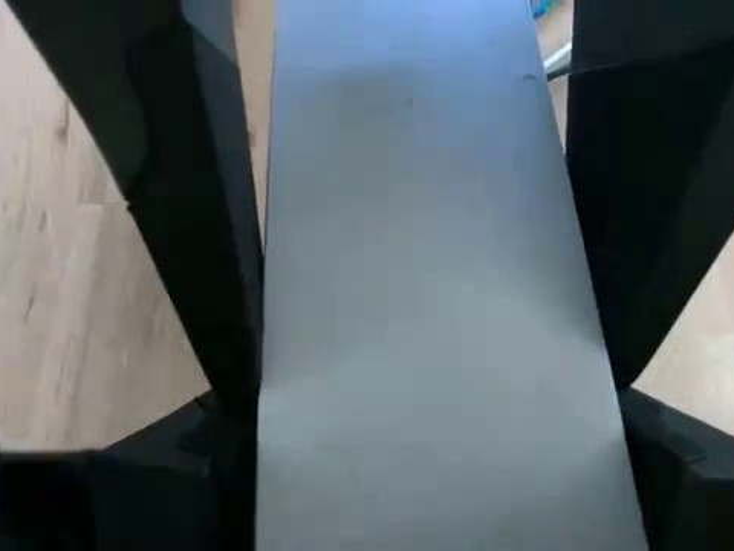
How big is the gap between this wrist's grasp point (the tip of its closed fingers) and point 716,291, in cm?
8.7

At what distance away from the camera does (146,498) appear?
0.140ft

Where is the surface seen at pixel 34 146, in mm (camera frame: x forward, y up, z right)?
(129, 34, -87)

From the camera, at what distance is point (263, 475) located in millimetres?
65

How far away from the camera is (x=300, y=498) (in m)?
0.064

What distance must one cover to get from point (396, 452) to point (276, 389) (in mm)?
19

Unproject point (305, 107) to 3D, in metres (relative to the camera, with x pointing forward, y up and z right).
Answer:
(0.087, 0.029, -0.011)

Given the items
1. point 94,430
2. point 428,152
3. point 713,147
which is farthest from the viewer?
point 94,430

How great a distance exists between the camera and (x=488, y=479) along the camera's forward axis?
6.6cm

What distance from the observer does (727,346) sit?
125mm

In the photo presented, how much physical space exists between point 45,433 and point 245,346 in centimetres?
6.8

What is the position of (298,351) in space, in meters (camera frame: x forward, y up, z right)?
(0.070, -0.011, -0.010)

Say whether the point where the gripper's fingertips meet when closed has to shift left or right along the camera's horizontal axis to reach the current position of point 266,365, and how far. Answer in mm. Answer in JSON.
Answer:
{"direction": "left", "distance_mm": 24}

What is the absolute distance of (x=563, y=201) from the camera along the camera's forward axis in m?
0.080

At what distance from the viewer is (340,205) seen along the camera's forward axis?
0.080m

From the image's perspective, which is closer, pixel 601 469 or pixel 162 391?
pixel 601 469

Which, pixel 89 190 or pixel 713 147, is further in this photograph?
pixel 89 190

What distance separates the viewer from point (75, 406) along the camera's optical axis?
107mm

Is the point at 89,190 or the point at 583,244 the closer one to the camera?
the point at 583,244

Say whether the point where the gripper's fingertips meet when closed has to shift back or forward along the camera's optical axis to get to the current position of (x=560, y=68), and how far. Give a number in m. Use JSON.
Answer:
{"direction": "forward", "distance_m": 0.045}

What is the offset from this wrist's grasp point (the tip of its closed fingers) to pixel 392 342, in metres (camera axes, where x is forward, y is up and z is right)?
(-0.037, 0.010, -0.007)

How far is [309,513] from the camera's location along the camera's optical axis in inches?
2.50

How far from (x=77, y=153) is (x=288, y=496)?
4.38 inches

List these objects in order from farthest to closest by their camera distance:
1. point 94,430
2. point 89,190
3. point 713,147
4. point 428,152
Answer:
point 89,190, point 94,430, point 428,152, point 713,147

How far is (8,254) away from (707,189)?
140 mm

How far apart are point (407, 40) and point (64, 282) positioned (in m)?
0.094

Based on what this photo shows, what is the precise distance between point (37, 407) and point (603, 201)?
0.389ft
